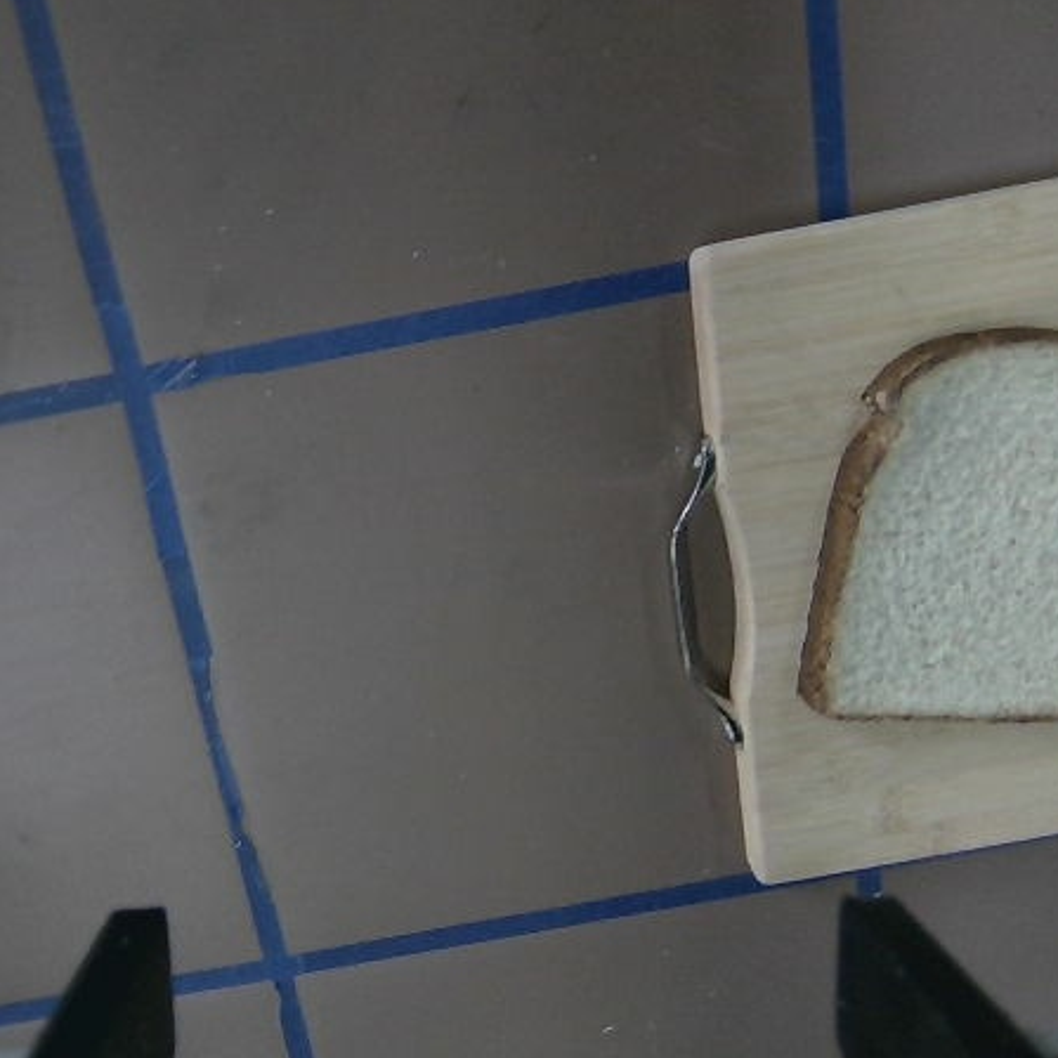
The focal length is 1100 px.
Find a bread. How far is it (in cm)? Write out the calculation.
Pixel: (995, 492)
Endpoints: (954, 716), (1024, 328)
Size in the image = sqrt((1024 - 954)^2 + (716 - 328)^2) = 394 px
True size ≈ 13.3 cm
Distance = focal length * true size / size in the image = 1100 * 13.3 / 394 = 37.1 cm
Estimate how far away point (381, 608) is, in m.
0.394
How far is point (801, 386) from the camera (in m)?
0.358
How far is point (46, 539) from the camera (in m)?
0.382
